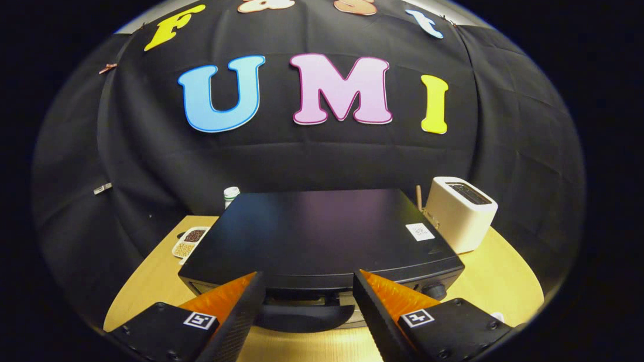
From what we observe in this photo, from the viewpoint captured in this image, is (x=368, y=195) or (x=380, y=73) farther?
(x=380, y=73)

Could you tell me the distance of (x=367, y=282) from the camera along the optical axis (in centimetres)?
11.4

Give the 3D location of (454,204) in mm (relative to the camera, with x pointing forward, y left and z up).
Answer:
(402, -340, -62)

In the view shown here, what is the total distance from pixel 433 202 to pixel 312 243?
18.11 inches

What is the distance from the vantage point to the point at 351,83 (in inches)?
23.20

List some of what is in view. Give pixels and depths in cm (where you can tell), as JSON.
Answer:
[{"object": "flat-topped black metal toaster oven", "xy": [320, 237], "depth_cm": 22.2}, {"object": "smooth pale wooden worktop", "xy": [504, 275]}, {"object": "small white sticker", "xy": [419, 231], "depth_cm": 22.0}, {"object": "rounded cream slot toaster", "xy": [460, 214], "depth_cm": 37.8}, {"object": "white bottle", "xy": [230, 195]}, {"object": "dark curved handle", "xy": [306, 316]}]

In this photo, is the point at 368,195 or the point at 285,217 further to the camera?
the point at 368,195

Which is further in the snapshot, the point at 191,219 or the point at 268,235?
the point at 191,219

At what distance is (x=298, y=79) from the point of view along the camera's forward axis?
56.2 centimetres

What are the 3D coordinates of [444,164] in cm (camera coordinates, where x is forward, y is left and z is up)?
(76.8, -57.6, 10.3)

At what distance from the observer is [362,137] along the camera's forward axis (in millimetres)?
673

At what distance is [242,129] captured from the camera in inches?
23.62

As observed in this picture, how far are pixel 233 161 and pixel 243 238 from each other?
1.639ft

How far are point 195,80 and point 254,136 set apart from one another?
358 millimetres

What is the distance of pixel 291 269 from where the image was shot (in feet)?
0.562

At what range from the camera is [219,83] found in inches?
20.23

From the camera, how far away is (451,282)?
16.2 centimetres

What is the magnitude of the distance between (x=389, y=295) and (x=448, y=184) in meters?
0.488
